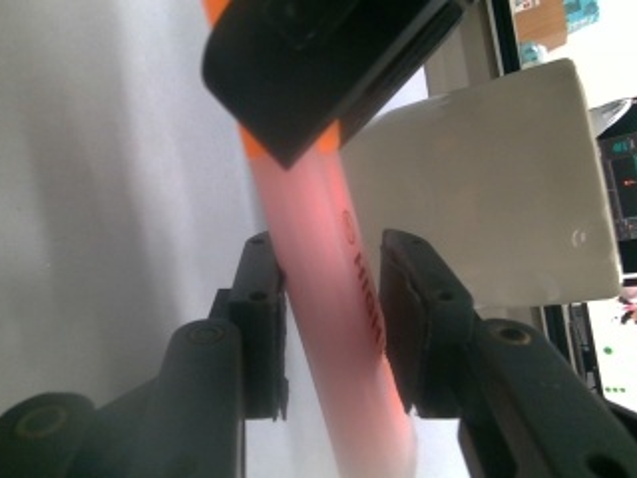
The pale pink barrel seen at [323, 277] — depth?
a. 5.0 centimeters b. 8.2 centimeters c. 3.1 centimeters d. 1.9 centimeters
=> b.
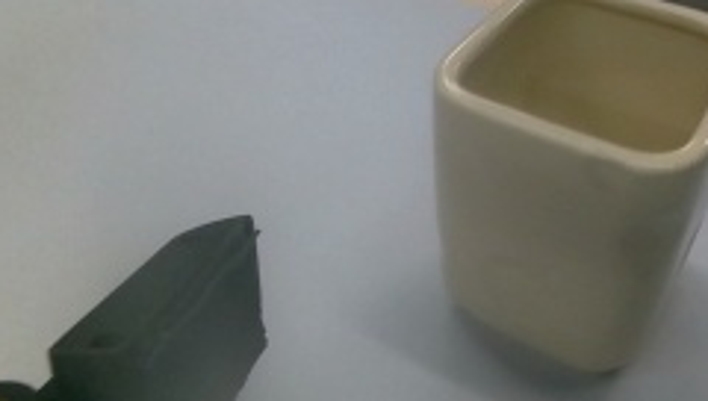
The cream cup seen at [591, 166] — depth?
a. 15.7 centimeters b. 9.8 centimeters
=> a.
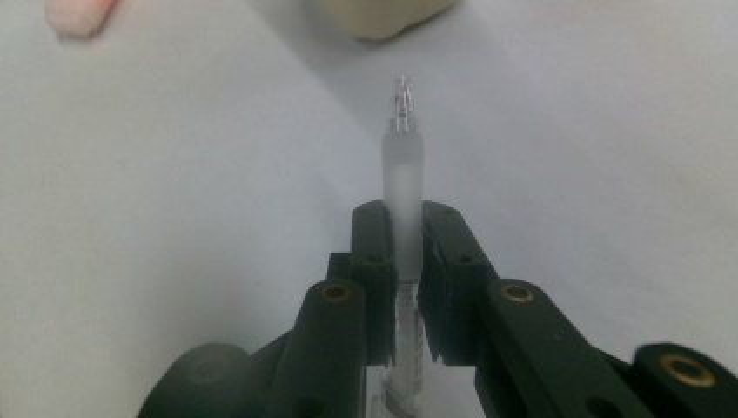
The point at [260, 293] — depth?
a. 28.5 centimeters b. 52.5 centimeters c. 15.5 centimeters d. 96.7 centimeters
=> c.
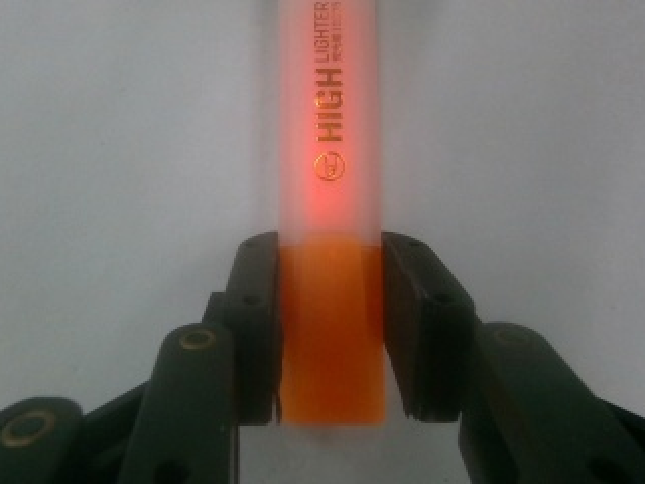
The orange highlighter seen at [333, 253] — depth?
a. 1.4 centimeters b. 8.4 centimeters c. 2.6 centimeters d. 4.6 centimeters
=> b.
